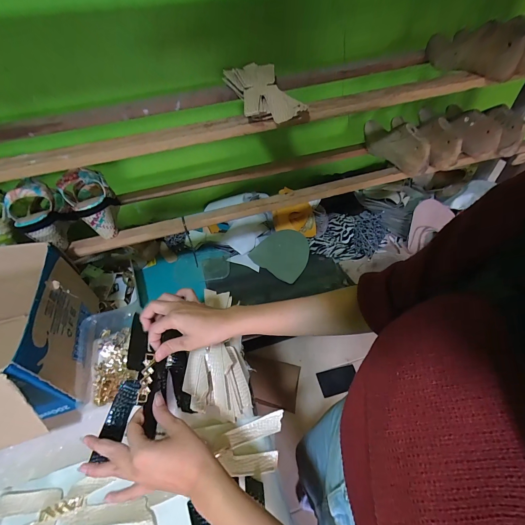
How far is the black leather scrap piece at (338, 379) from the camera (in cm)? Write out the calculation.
Opposite edges: (318, 383), (355, 372)
Real size ≈ 16.7 cm
Apparent size = √((355 - 318)² + (383 - 372)²) = 39 px
Focal length ≈ 280 px
Distance = focal length · real size / apparent size = 280 · 16.7 / 39 = 119.9 cm
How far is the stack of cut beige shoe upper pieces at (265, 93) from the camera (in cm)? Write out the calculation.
Opposite edges: (248, 64), (283, 123)
Real size ≈ 13.3 cm
Apparent size = √((283 - 248)² + (123 - 64)²) = 69 px
Distance = focal length · real size / apparent size = 280 · 13.3 / 69 = 54.0 cm
